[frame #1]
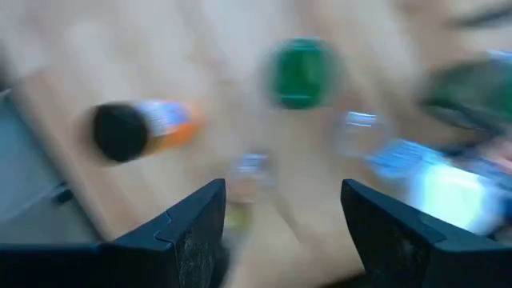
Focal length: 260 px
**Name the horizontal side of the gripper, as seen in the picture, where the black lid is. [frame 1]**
Left

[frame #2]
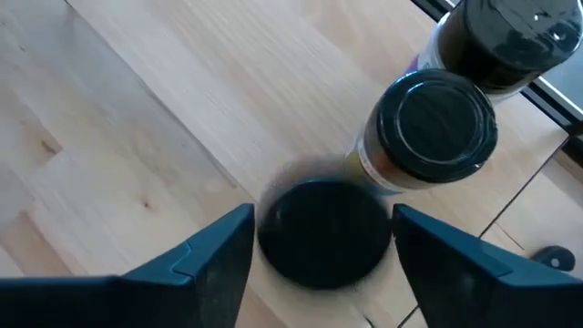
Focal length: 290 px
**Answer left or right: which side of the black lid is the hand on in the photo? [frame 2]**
Left

